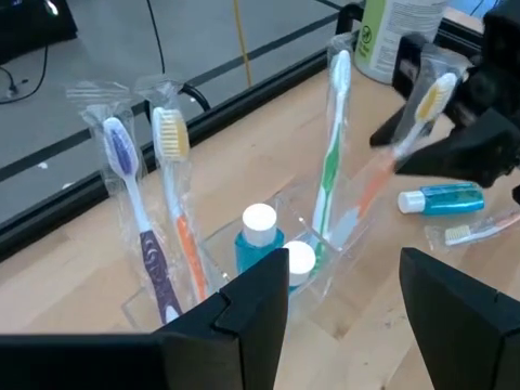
- the blue tube real-world length: 9.3 cm
